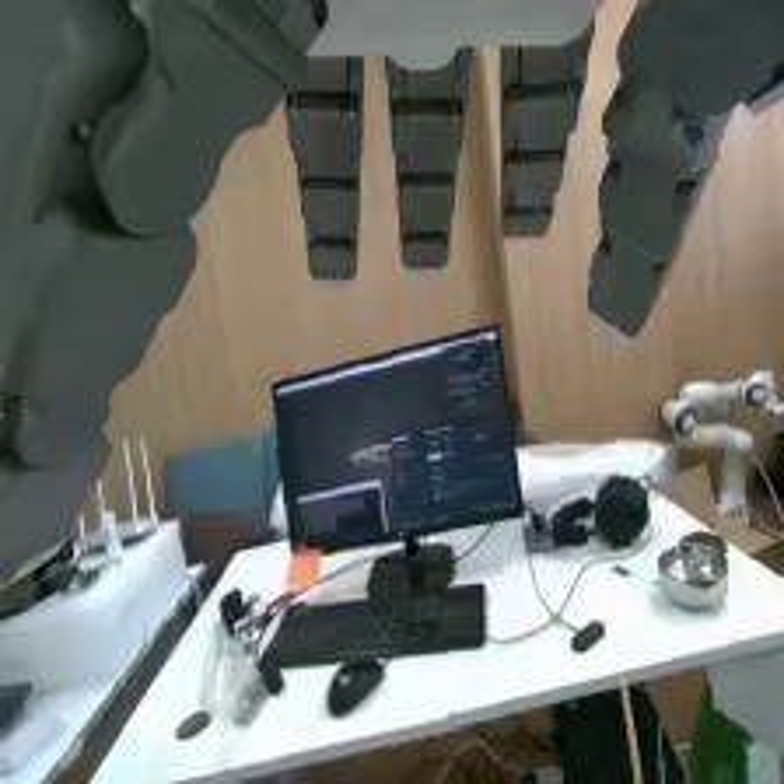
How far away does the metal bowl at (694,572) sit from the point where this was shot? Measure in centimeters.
81.7 cm
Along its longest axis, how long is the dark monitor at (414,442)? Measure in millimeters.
537 mm
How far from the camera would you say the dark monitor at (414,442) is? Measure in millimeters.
1088 mm
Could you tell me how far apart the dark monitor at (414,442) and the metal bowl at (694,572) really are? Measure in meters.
0.563 m
